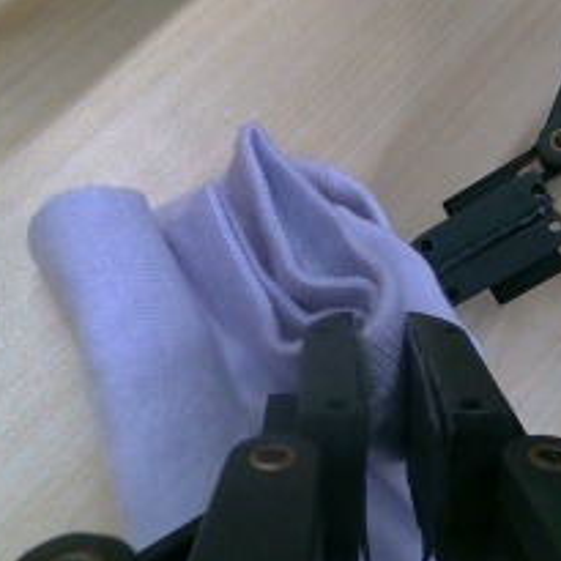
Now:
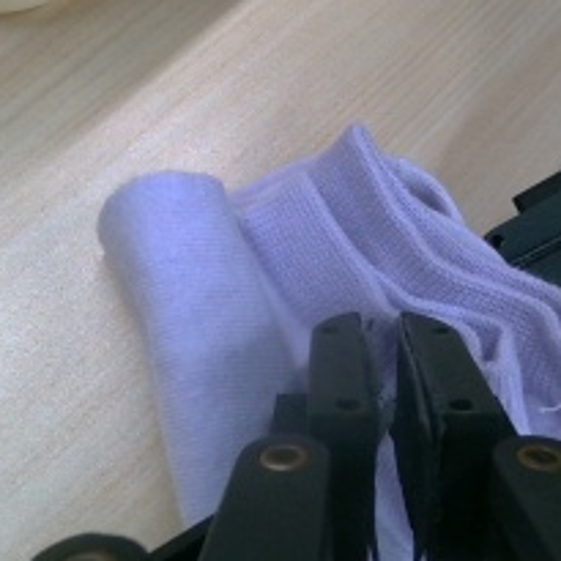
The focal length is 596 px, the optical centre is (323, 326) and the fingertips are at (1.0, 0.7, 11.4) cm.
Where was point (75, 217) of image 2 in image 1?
[11, 234]
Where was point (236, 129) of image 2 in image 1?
[172, 141]
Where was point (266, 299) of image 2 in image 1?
[192, 304]
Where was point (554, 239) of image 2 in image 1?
[479, 242]
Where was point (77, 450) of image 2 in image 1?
[19, 461]
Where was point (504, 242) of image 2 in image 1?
[433, 246]
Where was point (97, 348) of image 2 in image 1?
[36, 362]
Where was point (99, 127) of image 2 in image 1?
[34, 143]
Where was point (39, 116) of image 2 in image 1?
out of view
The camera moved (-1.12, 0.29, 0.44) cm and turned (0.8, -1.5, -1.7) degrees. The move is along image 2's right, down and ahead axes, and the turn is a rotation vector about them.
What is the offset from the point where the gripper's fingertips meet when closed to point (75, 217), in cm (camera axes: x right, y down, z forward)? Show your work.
Same point in image 1: (11, 234)
Lens distortion: small
With the camera's turn undone = (11, 234) rotated by (-0.8, 1.5, 1.7) degrees = (34, 235)
Parallax in x = 34 − 75 = -41 px
Pixels from centre = 34 − 323 = -289 px
Depth = (focal length × move right − pixels from centre × move ahead) ÷ parallax = (596 × (-1.12) − (-289) × 0.44) ÷ (-41) = (-667.52 − (-127.16)) ÷ (-41) = -540.36 ÷ (-41) = 13.2 cm
Right of the camera = (x − centre x) × depth ÷ focal length = (75 − 323) × 13.2 ÷ 596 = -5.5 cm
Down from the camera = (y − centre y) × depth ÷ focal length = (217 − 326) × 13.2 ÷ 596 = -2.4 cm
Offset = (right, down, depth) − fingertips = (-5.5, -2.4, 13.2) − (1.0, 0.7, 11.4) = (-6.5, -3.1, 1.8) cm
Between the fingers? no
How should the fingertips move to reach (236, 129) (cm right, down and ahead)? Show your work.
Same point in image 1: (172, 141)
Lens distortion: small
With the camera's turn undone = (172, 141) rotated by (-0.8, 1.5, 1.7) degrees = (194, 147)
Parallax in x = 194 − 236 = -42 px
Pixels from centre = 194 − 323 = -129 px
Depth = (focal length × move right − pixels from centre × move ahead) ÷ parallax = (596 × (-1.12) − (-129) × 0.44) ÷ (-42) = (-667.52 − (-56.76)) ÷ (-42) = -610.76 ÷ (-42) = 14.5 cm
Right of the camera = (x − centre x) × depth ÷ focal length = (236 − 323) × 14.5 ÷ 596 = -2.1 cm
Down from the camera = (y − centre y) × depth ÷ focal length = (129 − 326) × 14.5 ÷ 596 = -4.8 cm
Offset = (right, down, depth) − fingertips = (-2.1, -4.8, 14.5) − (1.0, 0.7, 11.4) = (-3.1, -5.5, 3.1) cm
Between the fingers? no
